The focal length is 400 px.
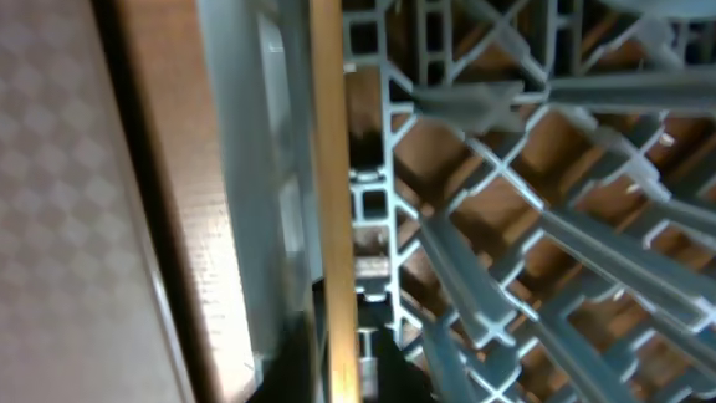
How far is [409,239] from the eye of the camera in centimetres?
17.7

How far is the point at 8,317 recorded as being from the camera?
19.4 centimetres

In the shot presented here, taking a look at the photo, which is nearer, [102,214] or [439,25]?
[439,25]

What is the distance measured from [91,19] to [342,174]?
0.149 m

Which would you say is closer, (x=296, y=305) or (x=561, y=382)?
(x=296, y=305)

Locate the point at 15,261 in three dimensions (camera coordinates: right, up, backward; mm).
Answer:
(-166, -29, -186)

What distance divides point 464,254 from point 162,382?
17.2 centimetres

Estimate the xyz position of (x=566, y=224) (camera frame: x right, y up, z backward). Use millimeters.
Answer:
(80, -9, -159)

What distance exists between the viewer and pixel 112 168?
0.578ft

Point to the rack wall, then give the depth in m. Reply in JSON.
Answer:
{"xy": [257, 197], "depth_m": 0.088}

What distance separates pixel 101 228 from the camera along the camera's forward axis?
0.183m

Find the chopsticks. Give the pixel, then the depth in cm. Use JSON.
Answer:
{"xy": [332, 159], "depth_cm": 8.2}

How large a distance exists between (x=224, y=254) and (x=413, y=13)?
13.6 centimetres

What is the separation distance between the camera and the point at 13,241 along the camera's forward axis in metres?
0.184

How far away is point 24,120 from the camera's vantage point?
0.170 metres

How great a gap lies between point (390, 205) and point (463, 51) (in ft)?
0.222

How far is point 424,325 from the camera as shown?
189 millimetres

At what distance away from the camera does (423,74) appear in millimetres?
159

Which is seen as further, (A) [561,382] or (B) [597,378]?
(A) [561,382]
